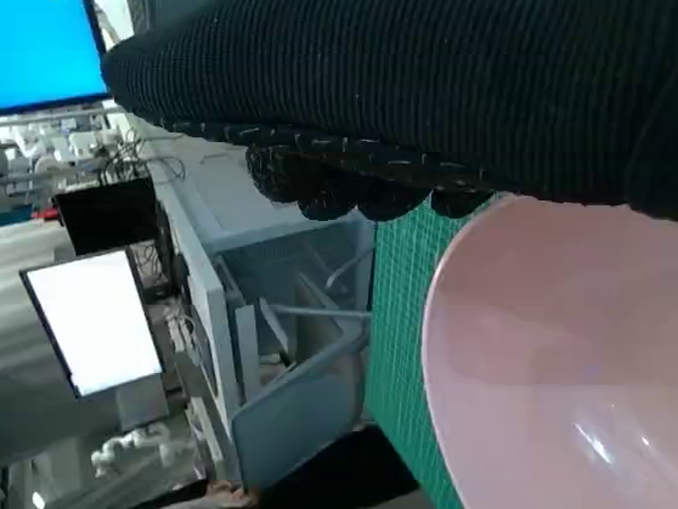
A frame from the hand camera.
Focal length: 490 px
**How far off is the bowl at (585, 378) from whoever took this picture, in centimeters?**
18.5 cm

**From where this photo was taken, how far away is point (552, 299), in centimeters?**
17.1 cm

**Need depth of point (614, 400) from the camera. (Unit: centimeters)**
18.3 cm

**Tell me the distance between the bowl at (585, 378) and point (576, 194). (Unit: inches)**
6.0 in

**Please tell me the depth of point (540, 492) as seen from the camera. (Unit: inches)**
7.6 in

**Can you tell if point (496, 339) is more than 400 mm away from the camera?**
nope

